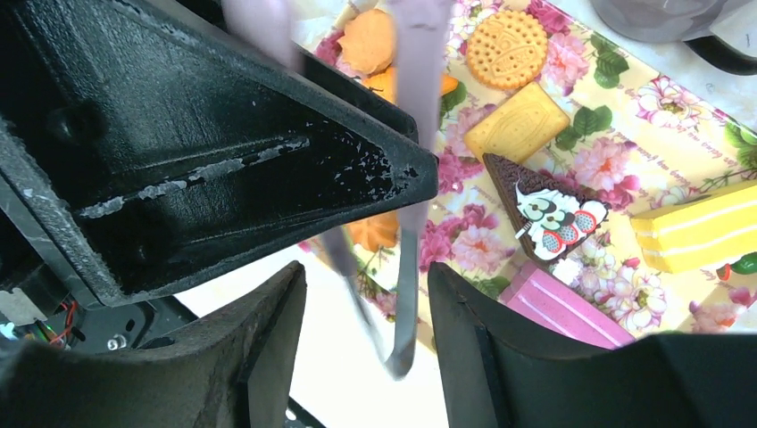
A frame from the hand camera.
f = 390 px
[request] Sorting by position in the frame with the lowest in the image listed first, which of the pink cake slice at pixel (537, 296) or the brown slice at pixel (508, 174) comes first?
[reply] the pink cake slice
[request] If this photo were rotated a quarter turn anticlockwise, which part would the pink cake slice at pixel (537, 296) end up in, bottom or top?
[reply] top
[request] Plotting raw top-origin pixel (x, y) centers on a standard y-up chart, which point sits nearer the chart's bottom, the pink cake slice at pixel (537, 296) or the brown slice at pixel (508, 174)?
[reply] the brown slice
